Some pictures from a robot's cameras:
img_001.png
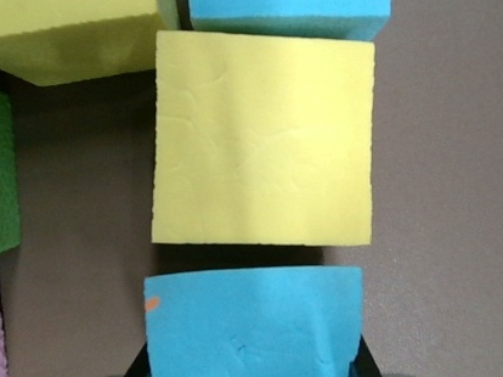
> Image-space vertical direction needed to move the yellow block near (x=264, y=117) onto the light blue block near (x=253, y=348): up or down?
Down
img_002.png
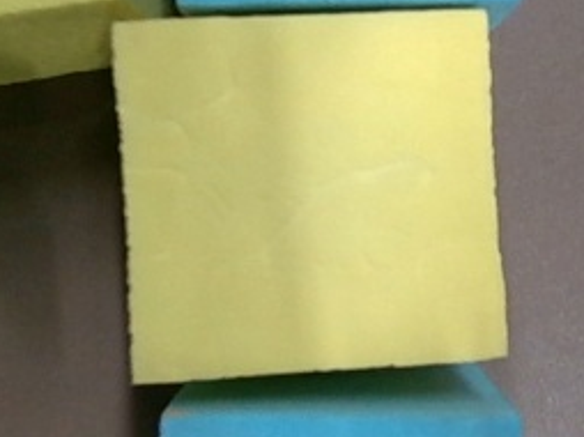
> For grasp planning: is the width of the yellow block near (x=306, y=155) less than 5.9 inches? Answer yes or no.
Yes
